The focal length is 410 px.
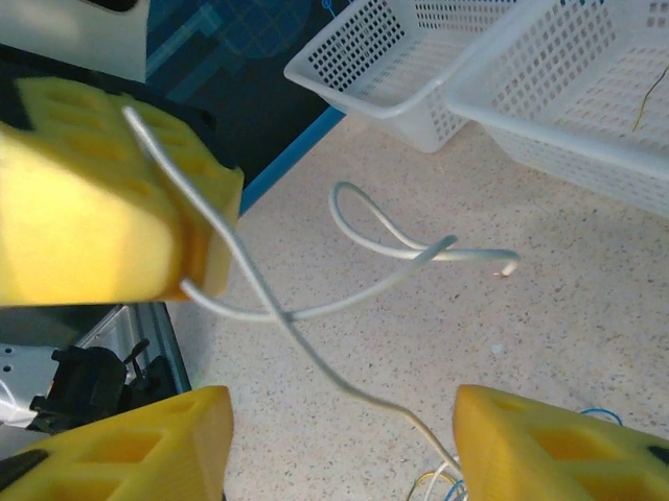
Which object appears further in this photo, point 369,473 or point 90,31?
point 369,473

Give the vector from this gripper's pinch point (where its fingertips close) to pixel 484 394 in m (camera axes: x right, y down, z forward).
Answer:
(0.029, -0.006, -0.009)

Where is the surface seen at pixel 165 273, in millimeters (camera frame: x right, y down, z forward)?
(-30, 3, 72)

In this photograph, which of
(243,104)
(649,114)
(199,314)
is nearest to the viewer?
(649,114)

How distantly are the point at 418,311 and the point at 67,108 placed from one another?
35.0cm

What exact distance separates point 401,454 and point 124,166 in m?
0.324

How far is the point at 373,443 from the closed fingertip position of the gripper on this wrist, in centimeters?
28.7

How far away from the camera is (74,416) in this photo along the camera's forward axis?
1.239 ft

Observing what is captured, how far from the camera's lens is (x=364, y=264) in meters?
0.470

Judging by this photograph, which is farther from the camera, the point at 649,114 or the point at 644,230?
the point at 649,114

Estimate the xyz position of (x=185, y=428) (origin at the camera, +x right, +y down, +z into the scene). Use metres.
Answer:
(-0.026, 0.031, 0.071)

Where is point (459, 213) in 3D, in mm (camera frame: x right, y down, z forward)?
(133, -45, 440)

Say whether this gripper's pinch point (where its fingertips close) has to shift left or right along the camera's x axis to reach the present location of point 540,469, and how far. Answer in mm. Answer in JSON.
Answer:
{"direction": "right", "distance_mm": 28}

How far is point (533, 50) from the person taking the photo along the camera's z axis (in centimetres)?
40.9

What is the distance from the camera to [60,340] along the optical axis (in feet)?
2.338

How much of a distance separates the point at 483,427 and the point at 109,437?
6.6cm

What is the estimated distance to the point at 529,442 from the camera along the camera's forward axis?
67mm

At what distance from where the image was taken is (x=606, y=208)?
14.00 inches

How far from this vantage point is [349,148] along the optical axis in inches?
24.35

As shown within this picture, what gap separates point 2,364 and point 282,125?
52.4cm

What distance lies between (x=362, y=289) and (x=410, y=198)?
0.419ft

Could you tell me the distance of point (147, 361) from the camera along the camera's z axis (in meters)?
0.582

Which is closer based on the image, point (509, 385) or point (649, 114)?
point (509, 385)

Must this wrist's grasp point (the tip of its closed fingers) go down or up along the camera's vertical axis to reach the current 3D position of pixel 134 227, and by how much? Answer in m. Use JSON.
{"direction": "up", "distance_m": 0.039}

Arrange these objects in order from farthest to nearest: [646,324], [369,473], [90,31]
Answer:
[369,473] → [646,324] → [90,31]

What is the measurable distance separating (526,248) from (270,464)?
0.315 metres

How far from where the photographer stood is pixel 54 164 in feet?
0.223
